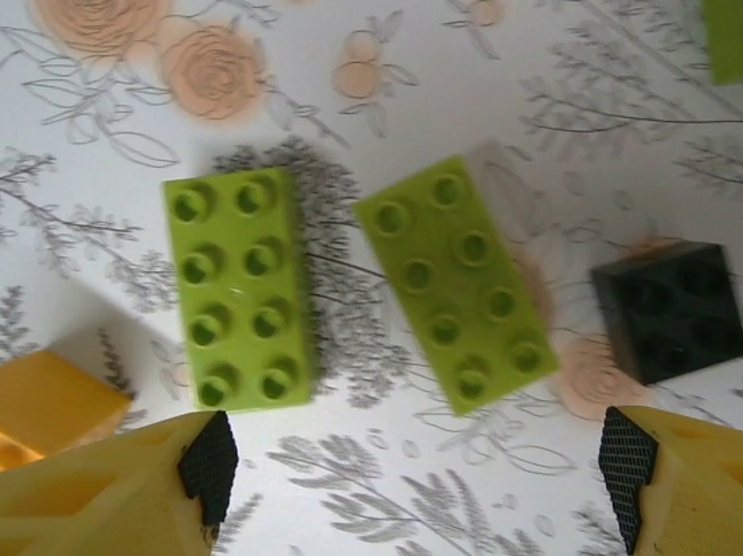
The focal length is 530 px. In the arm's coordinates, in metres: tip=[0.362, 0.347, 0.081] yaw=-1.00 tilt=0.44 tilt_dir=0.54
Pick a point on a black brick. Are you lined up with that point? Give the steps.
Black brick: at (671, 310)
Going straight down, the gripper lands at: (413, 353)
Error right in the image: about 0.069 m
Error up in the image: about 0.014 m
Image right, in the arm's axes = (cos(yaw), sin(yaw)) = (cos(-1.00), sin(-1.00)) = (0.540, -0.841)
Image up, in the arm's axes = (-sin(yaw), cos(yaw)) = (0.841, 0.540)
Move = error right * image right + error up * image up = 0.069 * (0.540, -0.841) + 0.014 * (0.841, 0.540) = (0.049, -0.050) m
Goal = tip + move = (0.362, 0.347) + (0.049, -0.050) = (0.411, 0.297) m
Length of the move = sqrt(0.049^2 + (-0.050)^2) = 0.070 m
Lined up (within 0.02 m)? 0.070 >= 0.02, so no
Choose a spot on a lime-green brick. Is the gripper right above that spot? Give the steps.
Lime-green brick: at (237, 289)
Going straight down, the gripper lands at: (413, 353)
Error right in the image: about -0.046 m
Error up in the image: about 0.023 m
Image right, in the arm's axes = (cos(yaw), sin(yaw)) = (cos(-1.00), sin(-1.00)) = (0.540, -0.841)
Image up, in the arm's axes = (-sin(yaw), cos(yaw)) = (0.841, 0.540)
Move = error right * image right + error up * image up = -0.046 * (0.540, -0.841) + 0.023 * (0.841, 0.540) = (-0.005, 0.051) m
Goal = tip + move = (0.362, 0.347) + (-0.005, 0.051) = (0.357, 0.398) m
Length of the move = sqrt((-0.005)^2 + 0.051^2) = 0.051 m
Lined up (within 0.02 m)? 0.051 >= 0.02, so no
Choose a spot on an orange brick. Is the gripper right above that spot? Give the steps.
Orange brick: at (39, 408)
Going straight down, the gripper lands at: (413, 353)
Error right in the image: about -0.096 m
Error up in the image: about -0.006 m
Image right, in the arm's axes = (cos(yaw), sin(yaw)) = (cos(-1.00), sin(-1.00)) = (0.540, -0.841)
Image up, in the arm's axes = (-sin(yaw), cos(yaw)) = (0.841, 0.540)
Move = error right * image right + error up * image up = -0.096 * (0.540, -0.841) + (-0.006) * (0.841, 0.540) = (-0.057, 0.077) m
Goal = tip + move = (0.362, 0.347) + (-0.057, 0.077) = (0.305, 0.424) m
Length of the move = sqrt((-0.057)^2 + 0.077^2) = 0.096 m
Lined up (within 0.02 m)? 0.096 >= 0.02, so no
